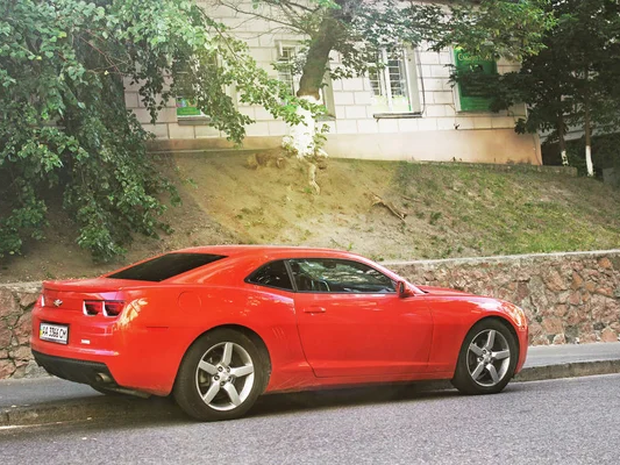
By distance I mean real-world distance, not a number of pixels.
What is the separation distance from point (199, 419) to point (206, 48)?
21.5 feet

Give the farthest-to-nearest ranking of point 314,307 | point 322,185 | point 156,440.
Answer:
point 322,185 > point 314,307 > point 156,440

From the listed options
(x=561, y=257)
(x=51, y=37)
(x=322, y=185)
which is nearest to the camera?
(x=51, y=37)

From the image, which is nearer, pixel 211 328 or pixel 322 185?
pixel 211 328

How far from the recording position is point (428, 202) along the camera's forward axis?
20842 millimetres

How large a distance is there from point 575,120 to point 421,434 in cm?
2169

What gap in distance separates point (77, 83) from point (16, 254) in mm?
3354

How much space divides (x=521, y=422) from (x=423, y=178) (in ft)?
49.8

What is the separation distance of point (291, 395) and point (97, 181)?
6.40 meters

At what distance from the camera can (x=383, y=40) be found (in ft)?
66.8

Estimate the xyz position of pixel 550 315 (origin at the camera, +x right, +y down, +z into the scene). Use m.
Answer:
(3.83, 1.32, 15.33)

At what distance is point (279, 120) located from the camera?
22996 millimetres

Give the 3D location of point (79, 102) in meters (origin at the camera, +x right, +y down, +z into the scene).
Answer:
(-3.24, -1.82, 13.52)

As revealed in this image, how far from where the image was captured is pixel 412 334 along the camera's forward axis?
340 inches

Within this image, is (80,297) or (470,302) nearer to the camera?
(80,297)

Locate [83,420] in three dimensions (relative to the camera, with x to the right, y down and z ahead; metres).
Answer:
(-1.84, 1.53, 7.82)

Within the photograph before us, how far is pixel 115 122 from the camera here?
15.5 meters

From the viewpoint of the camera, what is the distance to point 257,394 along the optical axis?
7.67 metres

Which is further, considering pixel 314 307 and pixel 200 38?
pixel 200 38

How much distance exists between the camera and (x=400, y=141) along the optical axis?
24.4 meters

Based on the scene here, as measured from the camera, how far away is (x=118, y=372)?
23.2 feet

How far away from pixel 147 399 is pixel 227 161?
12665 mm

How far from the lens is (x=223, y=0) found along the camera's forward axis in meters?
22.1
